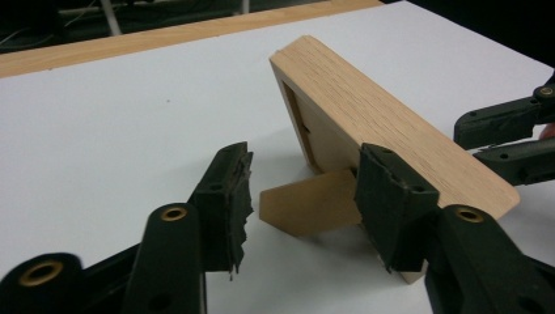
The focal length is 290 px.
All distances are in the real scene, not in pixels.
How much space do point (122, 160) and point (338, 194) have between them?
0.592 feet

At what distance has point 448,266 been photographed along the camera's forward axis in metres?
0.065

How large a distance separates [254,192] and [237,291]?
7.5 cm

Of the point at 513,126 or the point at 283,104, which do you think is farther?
the point at 283,104

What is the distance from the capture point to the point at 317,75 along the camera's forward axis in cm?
14.3

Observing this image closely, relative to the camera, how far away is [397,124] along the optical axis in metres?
0.117

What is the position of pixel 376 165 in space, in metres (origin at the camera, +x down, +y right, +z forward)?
(0.002, 0.029, 0.082)

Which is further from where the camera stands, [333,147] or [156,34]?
[156,34]

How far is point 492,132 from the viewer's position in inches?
6.28

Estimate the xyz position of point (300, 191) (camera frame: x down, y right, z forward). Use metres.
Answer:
(0.022, 0.015, 0.183)

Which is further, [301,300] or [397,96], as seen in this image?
[397,96]

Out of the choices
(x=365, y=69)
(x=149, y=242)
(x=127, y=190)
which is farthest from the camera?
(x=365, y=69)

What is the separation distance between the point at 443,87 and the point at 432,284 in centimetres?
35.9

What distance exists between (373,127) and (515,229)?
193 millimetres

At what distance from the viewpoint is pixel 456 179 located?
0.085m

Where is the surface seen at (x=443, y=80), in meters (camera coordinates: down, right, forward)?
(-0.101, 0.216, 0.369)

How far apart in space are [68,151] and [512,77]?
0.537 meters

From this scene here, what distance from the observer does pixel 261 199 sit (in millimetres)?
199

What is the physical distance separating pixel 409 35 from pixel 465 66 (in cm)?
10.0

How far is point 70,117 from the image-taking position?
0.871 ft

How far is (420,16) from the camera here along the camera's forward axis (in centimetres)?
51.8

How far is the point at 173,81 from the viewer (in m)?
0.317

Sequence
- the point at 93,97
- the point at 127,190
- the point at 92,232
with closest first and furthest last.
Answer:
the point at 92,232 < the point at 127,190 < the point at 93,97
